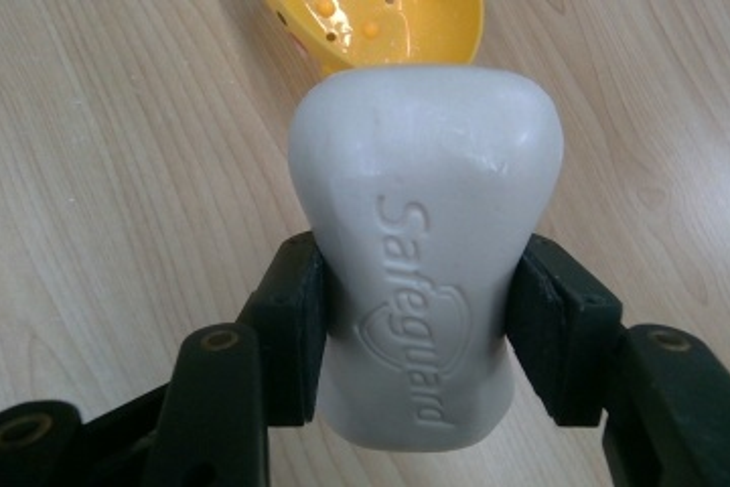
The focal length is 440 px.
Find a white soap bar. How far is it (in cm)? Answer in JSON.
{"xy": [426, 143], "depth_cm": 7.2}
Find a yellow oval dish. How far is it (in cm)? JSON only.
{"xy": [353, 33], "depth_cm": 17.5}
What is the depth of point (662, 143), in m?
0.223
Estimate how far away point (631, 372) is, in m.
0.066
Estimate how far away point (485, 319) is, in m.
0.088
